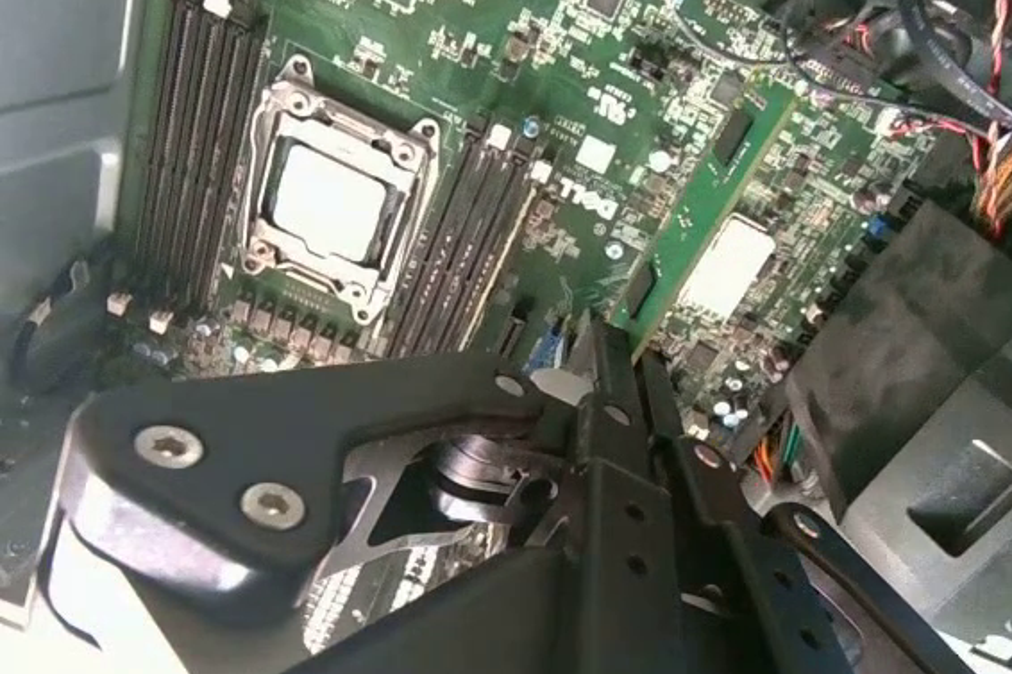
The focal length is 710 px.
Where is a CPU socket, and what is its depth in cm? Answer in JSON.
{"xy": [340, 183], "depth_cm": 30.2}
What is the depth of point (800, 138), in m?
0.29
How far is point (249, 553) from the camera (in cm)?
6.8
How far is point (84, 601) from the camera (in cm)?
7.5
